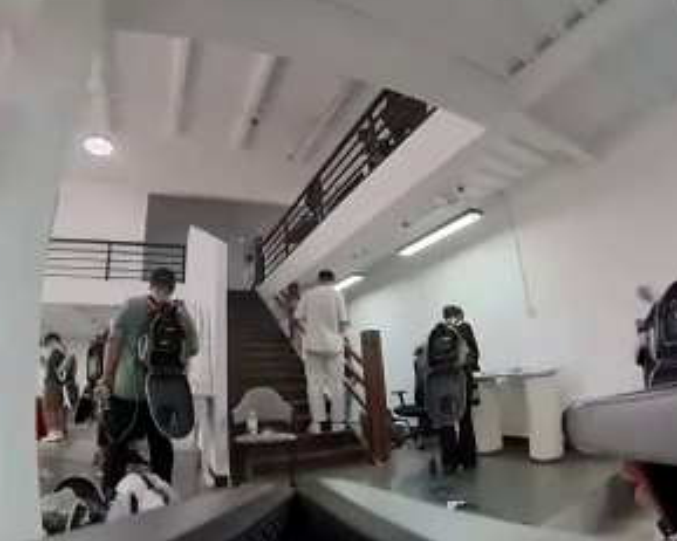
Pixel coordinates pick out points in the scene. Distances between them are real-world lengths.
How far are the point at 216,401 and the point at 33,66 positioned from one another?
7.532ft

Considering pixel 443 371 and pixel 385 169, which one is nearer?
pixel 443 371

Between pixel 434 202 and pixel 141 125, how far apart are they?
531.4 centimetres

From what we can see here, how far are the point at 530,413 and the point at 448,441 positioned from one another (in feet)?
2.400

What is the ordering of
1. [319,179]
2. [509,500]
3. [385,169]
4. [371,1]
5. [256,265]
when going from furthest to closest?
1. [256,265]
2. [319,179]
3. [385,169]
4. [509,500]
5. [371,1]

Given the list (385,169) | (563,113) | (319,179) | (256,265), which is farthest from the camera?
(256,265)

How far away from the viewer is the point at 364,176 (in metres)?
3.693

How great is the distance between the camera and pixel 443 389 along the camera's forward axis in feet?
8.788

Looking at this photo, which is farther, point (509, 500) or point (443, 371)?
point (443, 371)

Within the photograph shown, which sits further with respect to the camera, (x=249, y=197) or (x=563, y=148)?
(x=249, y=197)

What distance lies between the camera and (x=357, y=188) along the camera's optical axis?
3.605 meters

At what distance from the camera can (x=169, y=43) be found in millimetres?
4248

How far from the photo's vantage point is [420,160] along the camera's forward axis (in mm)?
2825

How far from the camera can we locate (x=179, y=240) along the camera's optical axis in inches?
240.24

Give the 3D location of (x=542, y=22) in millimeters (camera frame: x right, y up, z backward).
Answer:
(1130, 1346, -1644)

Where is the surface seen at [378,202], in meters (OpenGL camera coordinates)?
(0.374, 0.632, -3.321)

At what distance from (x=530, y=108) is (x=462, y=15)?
2.754 ft

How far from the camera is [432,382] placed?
273.8cm

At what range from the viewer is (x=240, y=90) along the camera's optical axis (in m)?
5.490

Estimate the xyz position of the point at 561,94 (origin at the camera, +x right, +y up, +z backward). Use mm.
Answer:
(1484, 1168, -2112)

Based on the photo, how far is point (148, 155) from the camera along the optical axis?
605.3 centimetres

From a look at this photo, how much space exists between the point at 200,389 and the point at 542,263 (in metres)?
3.116

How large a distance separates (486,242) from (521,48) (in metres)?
2.094
